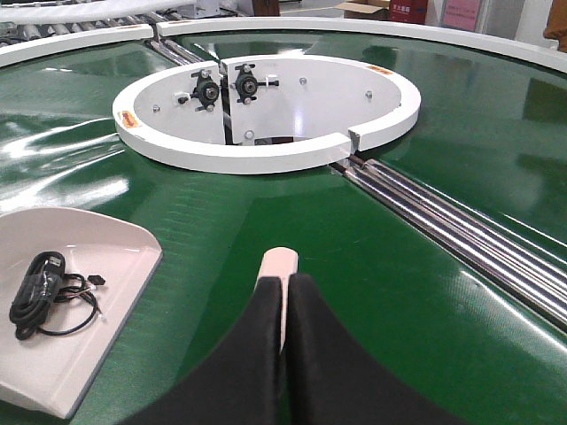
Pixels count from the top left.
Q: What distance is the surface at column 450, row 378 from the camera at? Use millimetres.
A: It's about 396 mm away.
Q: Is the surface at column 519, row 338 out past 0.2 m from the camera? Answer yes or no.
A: Yes.
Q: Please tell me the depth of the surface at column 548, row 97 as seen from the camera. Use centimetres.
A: 102.3 cm.
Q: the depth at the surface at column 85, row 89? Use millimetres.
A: The surface at column 85, row 89 sits about 1065 mm away.
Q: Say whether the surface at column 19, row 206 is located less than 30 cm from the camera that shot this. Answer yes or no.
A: No.
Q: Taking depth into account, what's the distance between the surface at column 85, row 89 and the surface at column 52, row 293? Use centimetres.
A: I get 75.4 cm.
